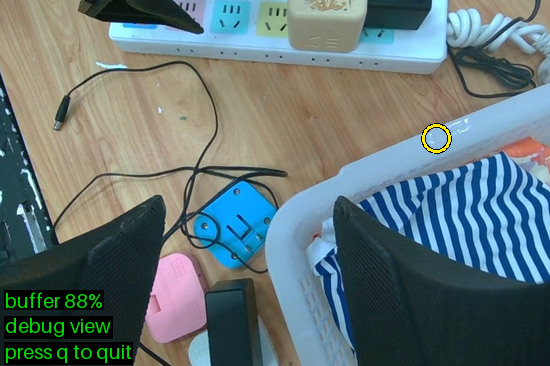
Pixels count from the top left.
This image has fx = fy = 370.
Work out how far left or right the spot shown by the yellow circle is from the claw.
right 110 mm

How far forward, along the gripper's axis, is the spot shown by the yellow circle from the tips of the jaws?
72 mm

